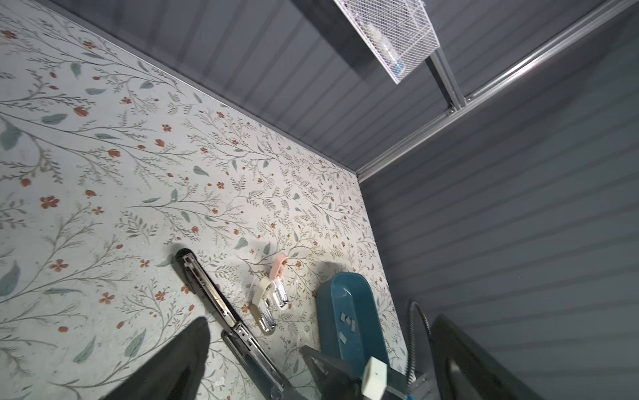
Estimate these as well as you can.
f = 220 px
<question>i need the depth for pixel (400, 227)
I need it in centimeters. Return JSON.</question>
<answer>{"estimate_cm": 88}</answer>
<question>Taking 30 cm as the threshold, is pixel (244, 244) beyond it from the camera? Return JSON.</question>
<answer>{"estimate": true}</answer>
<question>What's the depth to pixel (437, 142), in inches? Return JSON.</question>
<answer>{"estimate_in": 34}</answer>
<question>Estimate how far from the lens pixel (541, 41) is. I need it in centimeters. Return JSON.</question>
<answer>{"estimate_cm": 66}</answer>
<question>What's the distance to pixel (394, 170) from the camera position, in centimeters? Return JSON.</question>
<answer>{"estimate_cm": 95}</answer>
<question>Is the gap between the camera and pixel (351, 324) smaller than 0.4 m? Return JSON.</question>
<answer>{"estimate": false}</answer>
